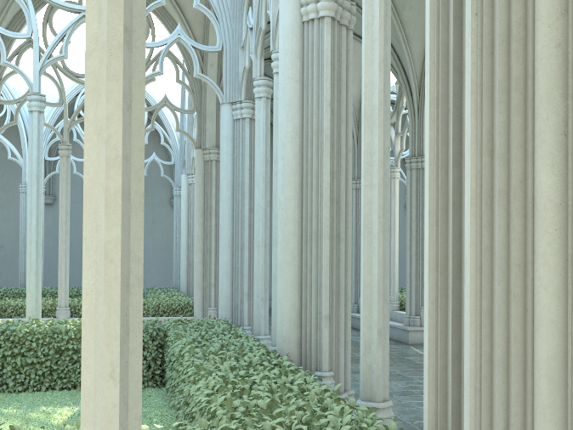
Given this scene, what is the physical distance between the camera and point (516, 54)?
2812 mm

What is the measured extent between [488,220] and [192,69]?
44.8 feet

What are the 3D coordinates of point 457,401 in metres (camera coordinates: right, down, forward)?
(0.73, 0.79, 3.15)

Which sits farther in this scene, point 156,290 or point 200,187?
point 156,290

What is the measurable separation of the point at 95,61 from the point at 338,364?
4468mm

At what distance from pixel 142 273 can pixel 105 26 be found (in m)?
0.83

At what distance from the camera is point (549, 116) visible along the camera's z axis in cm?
273

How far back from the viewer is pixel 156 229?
2797cm

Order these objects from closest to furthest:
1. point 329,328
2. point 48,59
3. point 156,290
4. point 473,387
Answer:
1. point 473,387
2. point 329,328
3. point 48,59
4. point 156,290

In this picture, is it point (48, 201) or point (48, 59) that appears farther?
point (48, 201)

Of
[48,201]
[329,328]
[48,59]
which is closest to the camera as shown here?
[329,328]

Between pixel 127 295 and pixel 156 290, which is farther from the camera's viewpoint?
pixel 156 290

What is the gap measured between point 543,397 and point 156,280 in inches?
1019

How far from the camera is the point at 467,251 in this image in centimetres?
287

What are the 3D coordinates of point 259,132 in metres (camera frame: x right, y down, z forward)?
(-0.34, -1.04, 9.63)

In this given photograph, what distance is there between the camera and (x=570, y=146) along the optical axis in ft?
8.90

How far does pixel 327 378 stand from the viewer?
6.28 meters

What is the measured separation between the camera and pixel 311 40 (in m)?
6.58

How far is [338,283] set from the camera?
6.55m

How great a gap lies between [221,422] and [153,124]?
12.4 metres

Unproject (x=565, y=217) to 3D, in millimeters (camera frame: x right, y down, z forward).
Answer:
(1007, 8, 2699)

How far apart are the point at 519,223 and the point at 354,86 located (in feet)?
60.0

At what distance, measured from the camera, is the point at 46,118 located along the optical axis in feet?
77.2
